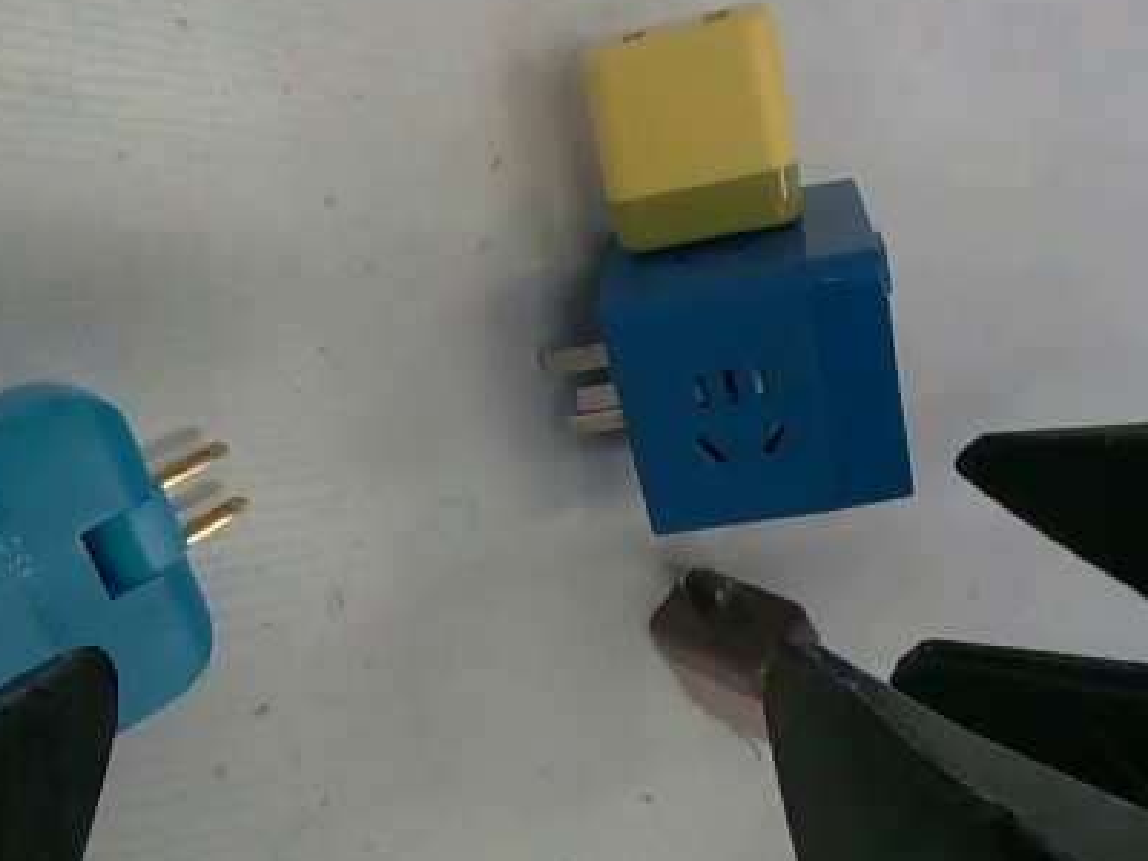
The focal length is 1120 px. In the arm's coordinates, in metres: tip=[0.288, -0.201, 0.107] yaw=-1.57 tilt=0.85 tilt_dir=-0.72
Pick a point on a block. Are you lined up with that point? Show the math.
Block: pixel (687, 96)
Spot straight below the gripper: (190, 515)
Offset right in the picture ≈ 0.102 m
Offset up in the picture ≈ 0.080 m
Picture right, in the arm's axes = (cos(yaw), sin(yaw)) = (cos(-1.57), sin(-1.57)) = (0.001, -1.000)
Picture up, in the arm's axes = (-sin(yaw), cos(yaw)) = (1.000, 0.001)
Move = offset right · picture right + offset up · picture up = 0.102 · (0.001, -1.000) + 0.080 · (1.000, 0.001) = (0.080, -0.102) m
Goal = tip + move = (0.288, -0.201) + (0.080, -0.102) = (0.368, -0.303) m
Length of the move = √(0.080² + (-0.102)²) = 0.130 m
Lined up (within 0.02 m)? 0.130 ≥ 0.02, so no
